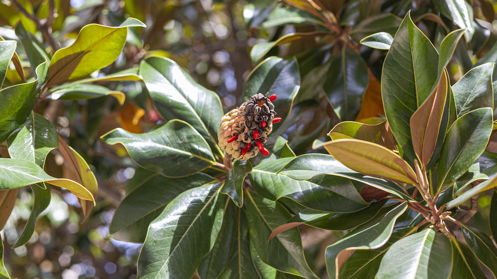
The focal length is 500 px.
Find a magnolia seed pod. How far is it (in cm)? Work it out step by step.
Position in the image: (247, 127)
Opposite edges: (229, 154), (271, 95)
Span in the image = √((271 - 229)² + (154 - 95)²) = 72 px
Actual span ≈ 8.5 cm
Distance from the camera = focal length × actual span / span in the image = 500 × 8.5 / 72 = 59.0 cm
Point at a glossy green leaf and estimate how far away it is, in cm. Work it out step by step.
Position in the image: (408, 80)
Opposite edges: (405, 154), (409, 14)
Span in the image = √((409 - 405)² + (154 - 14)²) = 140 px
Actual span ≈ 16.0 cm
Distance from the camera = focal length × actual span / span in the image = 500 × 16.0 / 140 = 57.1 cm
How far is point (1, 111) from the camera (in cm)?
59.8
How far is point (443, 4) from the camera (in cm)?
75.8
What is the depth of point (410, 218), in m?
0.614
